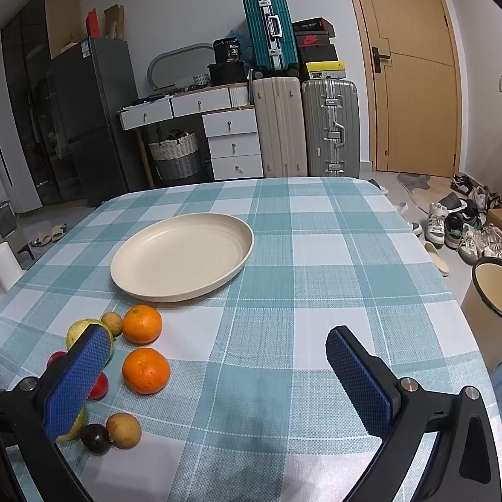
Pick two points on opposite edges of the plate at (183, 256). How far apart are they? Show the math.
Physical size ≈ 22.4 cm
Edge pixels: (114, 281), (253, 233)
Size in the image = √((253 − 114)² + (281 − 233)²) = 147 px
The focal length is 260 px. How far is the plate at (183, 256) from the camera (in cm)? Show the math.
Distance = focal length × physical size ÷ size in the image = 260 × 22.4 ÷ 147 = 39.6 cm
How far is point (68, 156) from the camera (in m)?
2.32
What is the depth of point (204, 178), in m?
2.25
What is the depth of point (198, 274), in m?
0.38
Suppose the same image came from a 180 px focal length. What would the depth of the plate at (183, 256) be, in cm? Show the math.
Distance = focal length × physical size ÷ size in the image = 180 × 22.4 ÷ 147 = 27.4 cm
